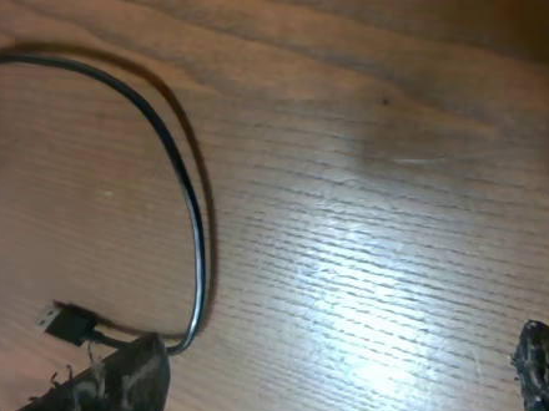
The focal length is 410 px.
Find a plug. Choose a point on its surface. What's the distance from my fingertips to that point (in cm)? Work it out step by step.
Where the fingertips would meet: pixel (329, 371), depth: about 9.5 cm
Plug: pixel (66, 321), depth: about 21.6 cm
Ahead = object depth - fingertip depth = 21.6 - 9.5 = 12.1 cm
Right of the fingertips: about -14.2 cm
Down from the fingertips: about 1.9 cm
Total distance = sqrt(ahead^2 + right^2 + down^2) = sqrt(12.1^2 + (-14.2)^2 + 1.9^2) = 18.8 cm
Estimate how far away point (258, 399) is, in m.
0.20
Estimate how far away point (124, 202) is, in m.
0.19
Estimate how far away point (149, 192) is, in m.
0.18
